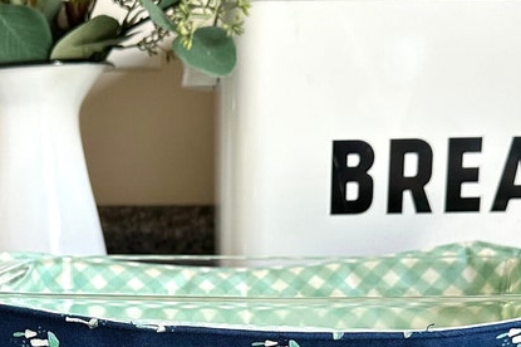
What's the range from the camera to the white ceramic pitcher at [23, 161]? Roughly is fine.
81 centimetres
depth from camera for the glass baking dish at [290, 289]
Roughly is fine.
78 centimetres
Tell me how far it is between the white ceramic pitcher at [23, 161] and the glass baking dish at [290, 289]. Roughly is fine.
21 centimetres
